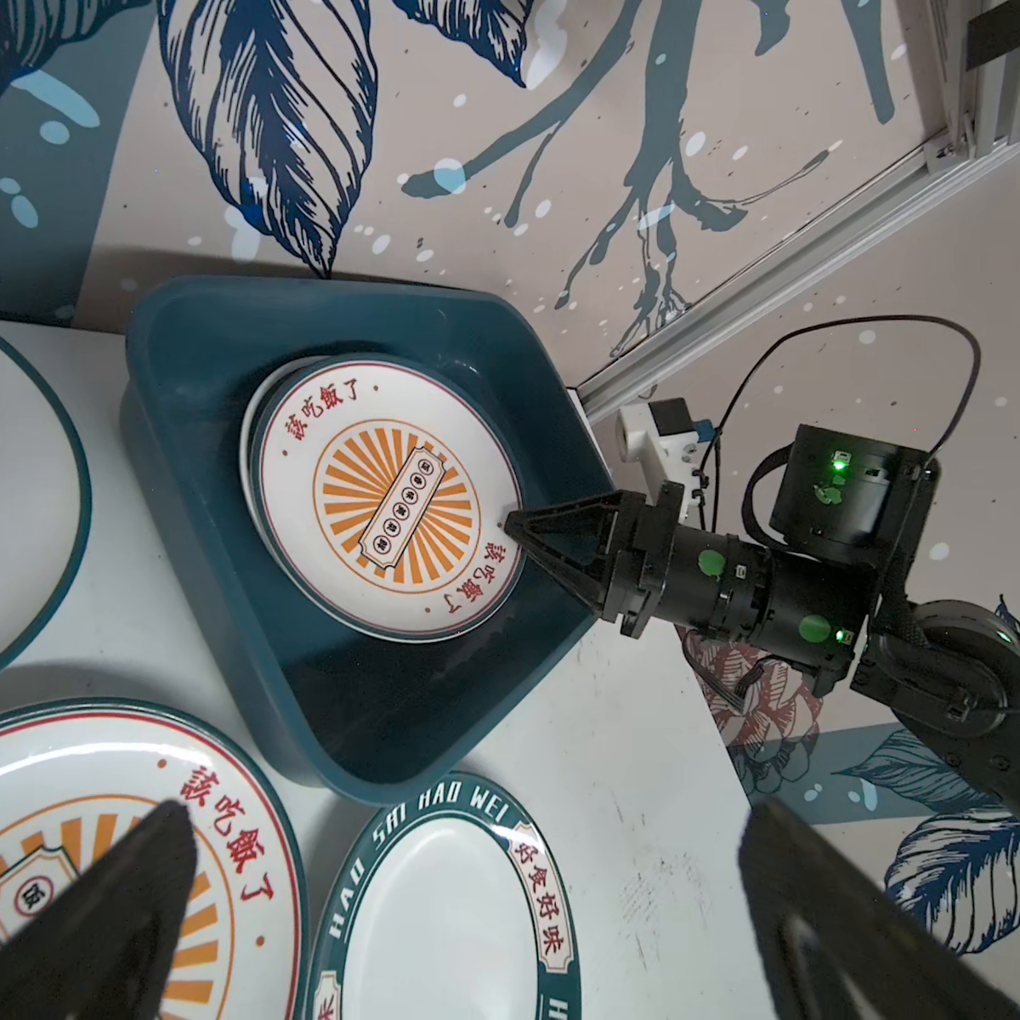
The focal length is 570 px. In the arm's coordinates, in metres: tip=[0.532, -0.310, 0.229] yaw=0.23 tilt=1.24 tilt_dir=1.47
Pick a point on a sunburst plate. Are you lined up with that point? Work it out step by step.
Sunburst plate: at (392, 504)
Going straight down, the gripper lands at: (84, 906)
Gap right in the picture ~ 0.098 m
Gap up in the picture ~ 0.202 m
Picture right, in the arm's axes = (cos(yaw), sin(yaw)) = (cos(0.23), sin(0.23)) = (0.974, 0.228)
Picture up, in the arm's axes = (-sin(yaw), cos(yaw)) = (-0.228, 0.974)
Move = gap right * picture right + gap up * picture up = 0.098 * (0.974, 0.228) + 0.202 * (-0.228, 0.974) = (0.049, 0.219) m
Target = tip + move = (0.532, -0.310) + (0.049, 0.219) = (0.581, -0.091) m
Distance to move = sqrt(0.049**2 + 0.219**2) = 0.224 m
Lined up (within 0.02 m)? 0.224 >= 0.02, so no
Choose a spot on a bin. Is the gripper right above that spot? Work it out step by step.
Bin: at (201, 355)
Going straight down, the gripper lands at: (84, 906)
Gap right in the picture ~ -0.035 m, ignoring height (the point only appears right of the landing spot because of the viewpoint)
Gap up in the picture ~ 0.226 m
Picture right, in the arm's axes = (cos(yaw), sin(yaw)) = (cos(0.23), sin(0.23)) = (0.974, 0.228)
Picture up, in the arm's axes = (-sin(yaw), cos(yaw)) = (-0.228, 0.974)
Move = gap right * picture right + gap up * picture up = -0.035 * (0.974, 0.228) + 0.226 * (-0.228, 0.974) = (-0.086, 0.212) m
Target = tip + move = (0.532, -0.310) + (-0.086, 0.212) = (0.446, -0.098) m
Distance to move = sqrt((-0.086)**2 + 0.212**2) = 0.229 m
Lined up (within 0.02 m)? 0.229 >= 0.02, so no
